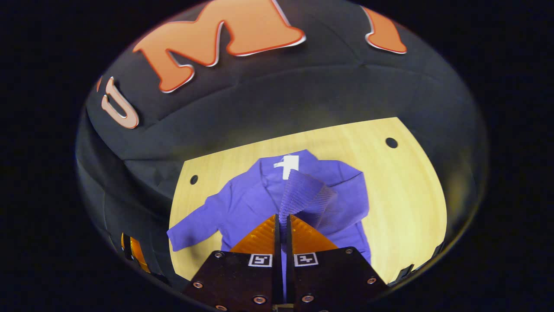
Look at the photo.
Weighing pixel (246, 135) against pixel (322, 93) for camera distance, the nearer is pixel (322, 93).
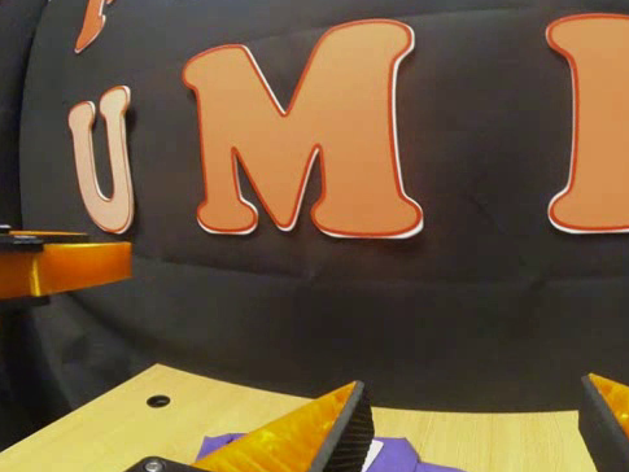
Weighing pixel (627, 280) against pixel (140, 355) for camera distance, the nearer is pixel (627, 280).
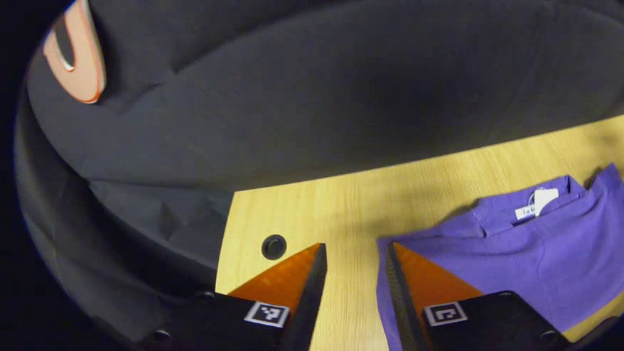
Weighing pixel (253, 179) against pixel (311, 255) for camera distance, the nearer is pixel (311, 255).
